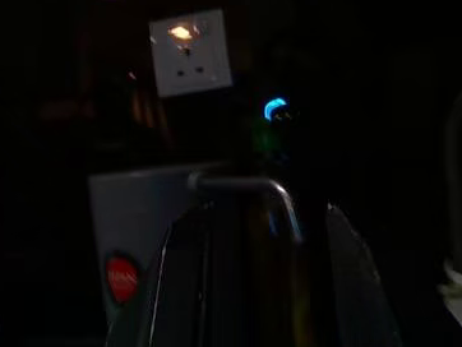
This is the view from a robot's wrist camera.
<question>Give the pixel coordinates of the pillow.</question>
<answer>Not in view</answer>
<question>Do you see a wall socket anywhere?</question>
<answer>Yes</answer>
